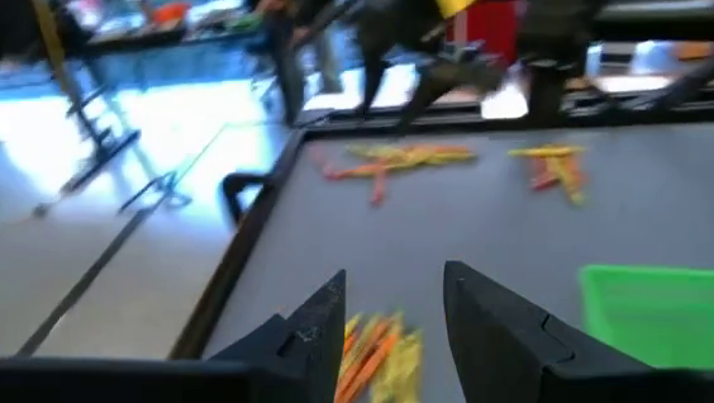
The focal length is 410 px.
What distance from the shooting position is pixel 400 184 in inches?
20.60

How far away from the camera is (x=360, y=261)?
42.3 centimetres

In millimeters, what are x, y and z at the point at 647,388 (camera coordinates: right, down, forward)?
(28, 18, 40)

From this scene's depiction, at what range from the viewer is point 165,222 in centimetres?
199.3

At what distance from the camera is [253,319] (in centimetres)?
37.7

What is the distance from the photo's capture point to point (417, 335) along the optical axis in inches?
13.30

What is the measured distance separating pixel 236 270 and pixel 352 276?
12.2 cm

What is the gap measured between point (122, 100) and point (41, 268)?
204.3 cm

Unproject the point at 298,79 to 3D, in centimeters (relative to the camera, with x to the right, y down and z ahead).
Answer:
(-30.9, -63.8, 215.3)

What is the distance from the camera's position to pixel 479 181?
19.96 inches

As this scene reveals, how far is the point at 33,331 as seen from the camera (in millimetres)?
1512

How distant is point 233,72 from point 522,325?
143.89 inches

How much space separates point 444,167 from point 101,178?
100.09 inches

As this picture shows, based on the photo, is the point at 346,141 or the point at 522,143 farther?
the point at 346,141

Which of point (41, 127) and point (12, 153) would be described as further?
point (41, 127)

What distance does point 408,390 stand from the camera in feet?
0.978

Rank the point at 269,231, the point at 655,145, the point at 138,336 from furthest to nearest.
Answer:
the point at 138,336 > the point at 655,145 > the point at 269,231

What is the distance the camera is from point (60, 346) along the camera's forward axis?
143.7 centimetres

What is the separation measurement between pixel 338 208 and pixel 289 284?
127mm

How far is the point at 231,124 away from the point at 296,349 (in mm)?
2971

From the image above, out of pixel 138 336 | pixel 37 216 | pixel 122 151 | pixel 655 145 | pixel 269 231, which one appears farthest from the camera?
pixel 122 151

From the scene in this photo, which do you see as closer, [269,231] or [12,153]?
[269,231]

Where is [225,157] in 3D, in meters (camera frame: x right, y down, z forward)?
(-0.796, -0.264, 2.477)
